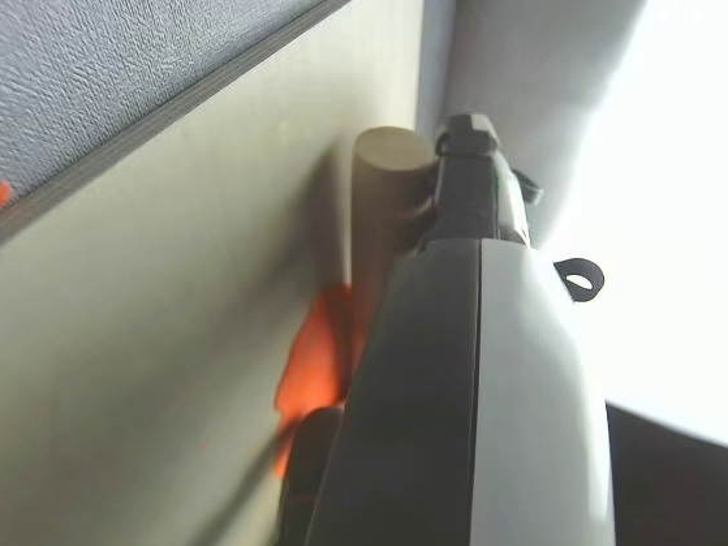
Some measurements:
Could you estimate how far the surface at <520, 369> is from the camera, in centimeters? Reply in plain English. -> Around 6.0 centimeters.
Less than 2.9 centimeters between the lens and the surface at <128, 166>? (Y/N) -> N
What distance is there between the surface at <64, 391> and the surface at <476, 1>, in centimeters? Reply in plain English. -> approx 27.6 centimeters
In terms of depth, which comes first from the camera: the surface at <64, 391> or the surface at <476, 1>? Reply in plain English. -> That's the surface at <64, 391>.
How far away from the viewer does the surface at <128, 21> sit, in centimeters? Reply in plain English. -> 7.1 centimeters, roughly.
